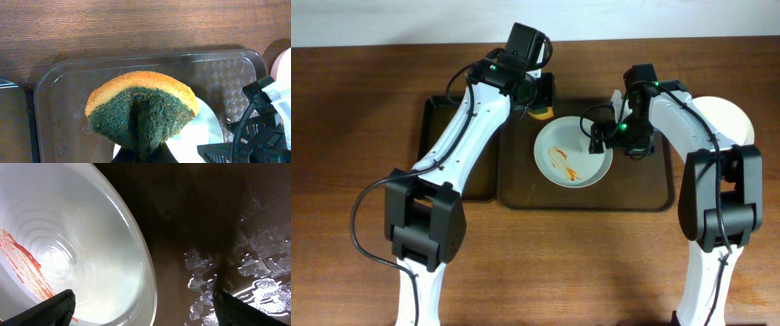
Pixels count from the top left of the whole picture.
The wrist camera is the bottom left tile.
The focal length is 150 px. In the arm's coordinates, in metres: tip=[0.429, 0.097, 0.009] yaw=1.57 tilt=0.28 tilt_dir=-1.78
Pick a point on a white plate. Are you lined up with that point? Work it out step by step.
White plate: pixel (91, 244)
Going straight down, the gripper lands at: (149, 283)
Error right in the picture ≈ -0.048 m
Error up in the picture ≈ 0.025 m
Picture right, in the arm's axes = (cos(yaw), sin(yaw)) = (cos(1.57), sin(1.57)) = (0.001, 1.000)
Picture up, in the arm's axes = (-sin(yaw), cos(yaw)) = (-1.000, 0.001)
Move = error right · picture right + error up · picture up = -0.048 · (0.001, 1.000) + 0.025 · (-1.000, 0.001) = (-0.025, -0.048) m
New position = tip + move = (0.429, 0.097) + (-0.025, -0.048) = (0.404, 0.049) m
Length of the move = √((-0.025)² + (-0.048)²) = 0.054 m
Lined up (within 0.02 m)? 0.054 ≥ 0.02, so no
